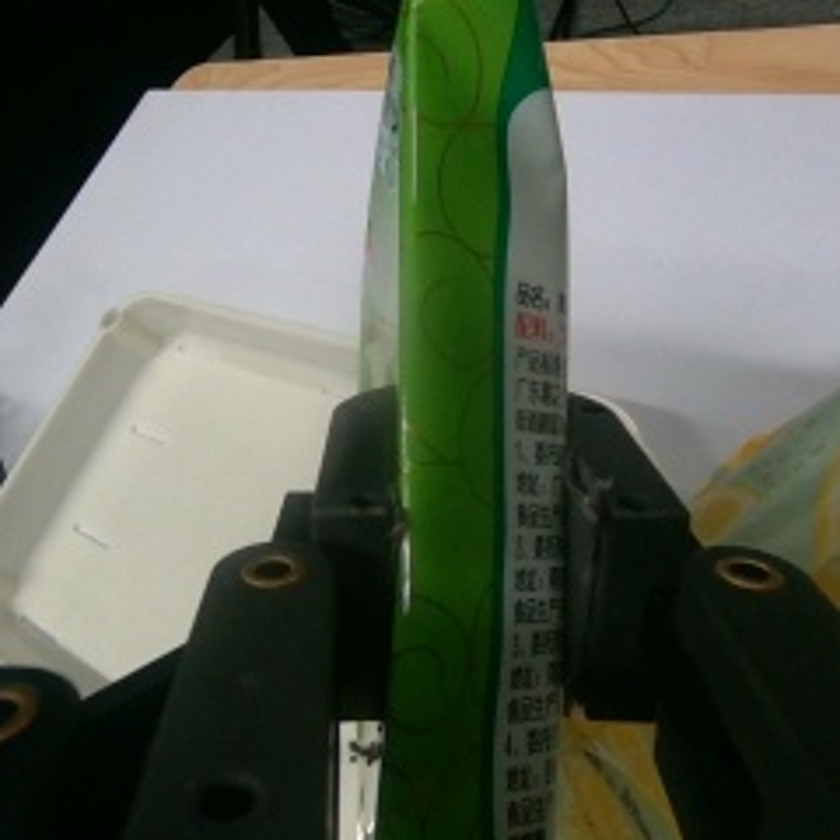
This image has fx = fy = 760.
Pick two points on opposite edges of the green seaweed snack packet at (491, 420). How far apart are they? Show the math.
Real size ≈ 1.9 cm
Edges: (400, 420), (565, 420)
Apparent size = 565 - 400 = 165 px
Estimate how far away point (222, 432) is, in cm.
41.4
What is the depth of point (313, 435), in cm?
38.4
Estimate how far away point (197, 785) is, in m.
0.049
